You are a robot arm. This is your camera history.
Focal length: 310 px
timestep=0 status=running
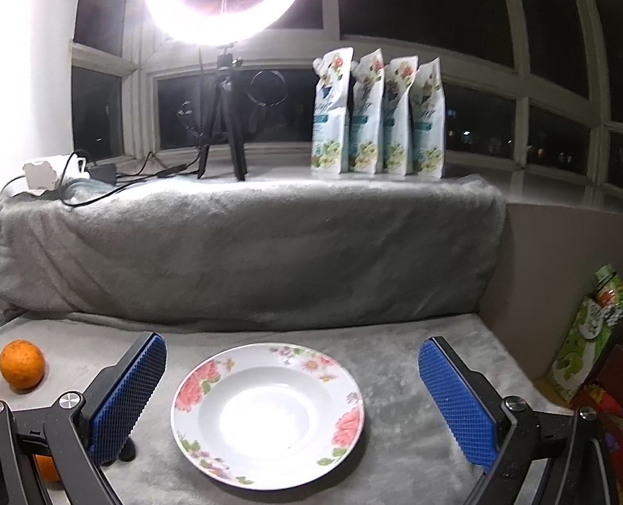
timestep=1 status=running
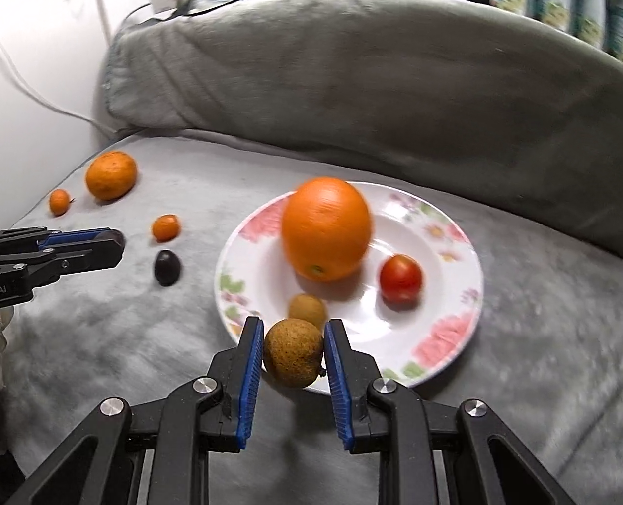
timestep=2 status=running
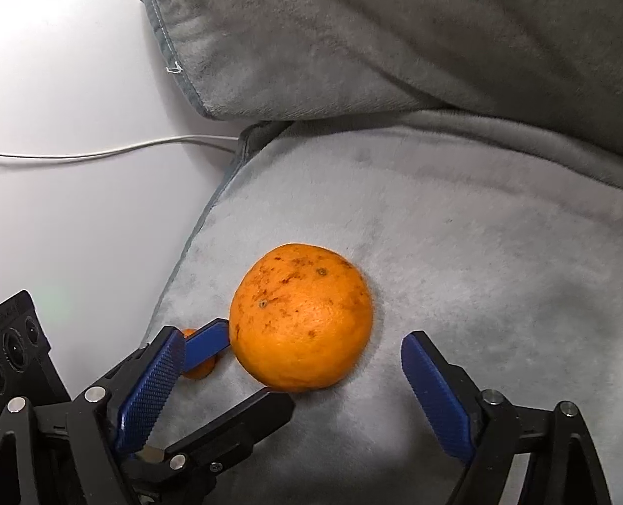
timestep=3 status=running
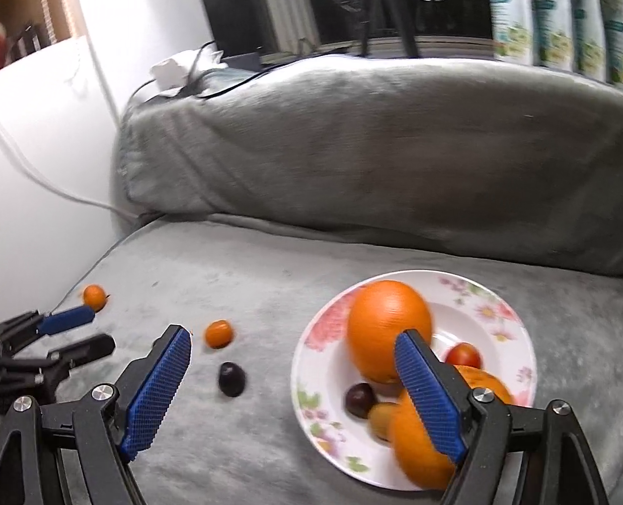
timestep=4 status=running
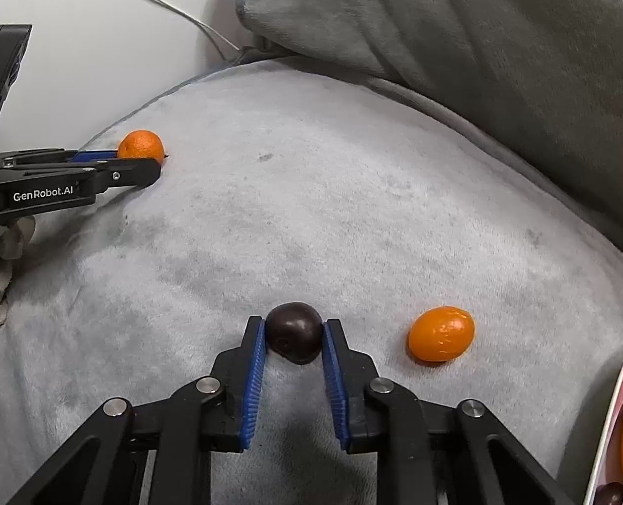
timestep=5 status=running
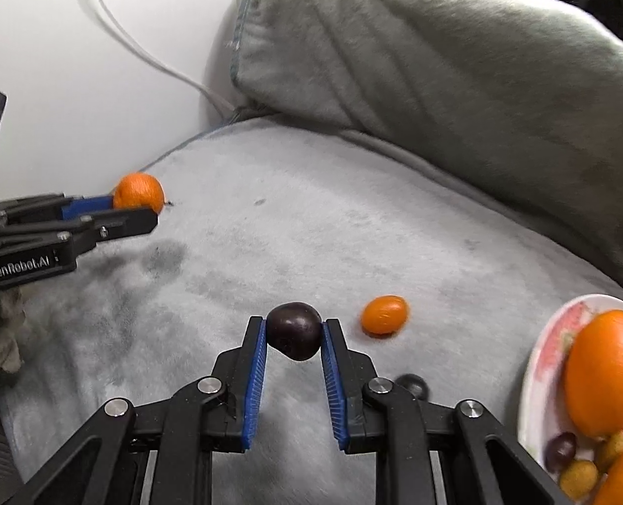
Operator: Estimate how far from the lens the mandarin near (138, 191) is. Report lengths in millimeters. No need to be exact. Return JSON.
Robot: {"result_mm": 169}
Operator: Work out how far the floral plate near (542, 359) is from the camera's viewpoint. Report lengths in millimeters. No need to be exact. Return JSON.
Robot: {"result_mm": 129}
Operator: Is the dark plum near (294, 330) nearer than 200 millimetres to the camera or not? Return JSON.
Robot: {"result": true}
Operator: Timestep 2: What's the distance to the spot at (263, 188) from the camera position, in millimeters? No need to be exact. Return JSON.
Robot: {"result_mm": 248}
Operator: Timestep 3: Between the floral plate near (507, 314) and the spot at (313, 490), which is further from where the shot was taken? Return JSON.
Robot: {"result": "floral plate near (507, 314)"}
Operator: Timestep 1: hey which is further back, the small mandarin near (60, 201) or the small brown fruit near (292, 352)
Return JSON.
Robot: {"result": "small mandarin"}
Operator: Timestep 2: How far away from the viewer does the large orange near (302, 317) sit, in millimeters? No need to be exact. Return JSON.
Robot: {"result_mm": 122}
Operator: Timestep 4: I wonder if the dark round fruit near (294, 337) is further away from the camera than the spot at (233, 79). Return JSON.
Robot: {"result": false}
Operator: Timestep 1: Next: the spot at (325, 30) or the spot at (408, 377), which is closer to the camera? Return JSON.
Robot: {"result": "spot at (408, 377)"}
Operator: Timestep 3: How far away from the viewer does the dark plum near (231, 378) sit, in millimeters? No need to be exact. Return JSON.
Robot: {"result_mm": 225}
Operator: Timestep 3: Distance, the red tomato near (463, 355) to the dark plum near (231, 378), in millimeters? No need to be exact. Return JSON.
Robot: {"result_mm": 177}
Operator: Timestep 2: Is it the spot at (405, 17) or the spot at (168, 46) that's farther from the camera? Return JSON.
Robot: {"result": "spot at (168, 46)"}
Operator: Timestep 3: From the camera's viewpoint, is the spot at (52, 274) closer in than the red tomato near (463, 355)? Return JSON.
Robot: {"result": false}
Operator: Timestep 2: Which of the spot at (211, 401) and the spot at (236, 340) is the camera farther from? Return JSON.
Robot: {"result": "spot at (211, 401)"}
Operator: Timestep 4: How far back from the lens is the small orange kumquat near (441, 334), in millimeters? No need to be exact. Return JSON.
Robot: {"result_mm": 110}
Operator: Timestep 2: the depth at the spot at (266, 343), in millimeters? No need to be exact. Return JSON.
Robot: {"result_mm": 123}
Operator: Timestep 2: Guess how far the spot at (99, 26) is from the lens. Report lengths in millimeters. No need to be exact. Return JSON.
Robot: {"result_mm": 158}
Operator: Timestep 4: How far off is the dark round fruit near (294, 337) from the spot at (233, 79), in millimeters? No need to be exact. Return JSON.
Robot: {"result_mm": 278}
